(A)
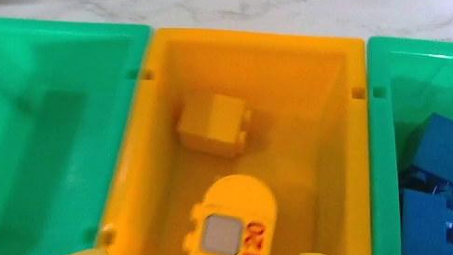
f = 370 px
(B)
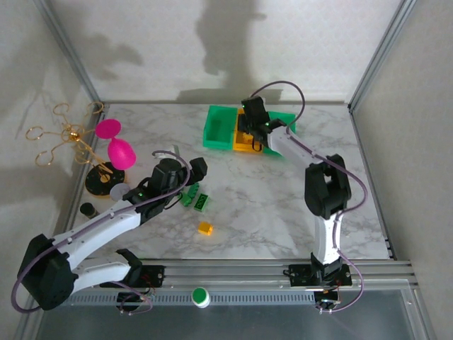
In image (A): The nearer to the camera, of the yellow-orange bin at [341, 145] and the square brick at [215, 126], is the yellow-orange bin.
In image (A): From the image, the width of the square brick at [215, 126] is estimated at four centimetres.
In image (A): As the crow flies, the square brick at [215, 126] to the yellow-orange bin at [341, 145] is eight centimetres.
